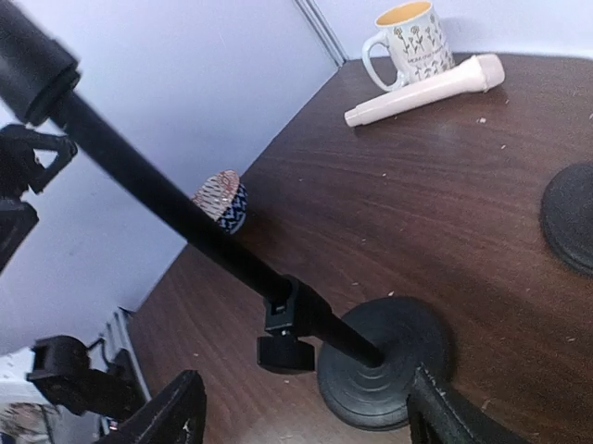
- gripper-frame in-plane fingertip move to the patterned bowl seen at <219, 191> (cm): left: 13, down: 7
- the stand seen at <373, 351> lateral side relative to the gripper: right
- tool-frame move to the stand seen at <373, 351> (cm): right: 5, down: 8, forward: 8
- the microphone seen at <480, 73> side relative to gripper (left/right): right
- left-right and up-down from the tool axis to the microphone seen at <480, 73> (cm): right: 22, up: 13
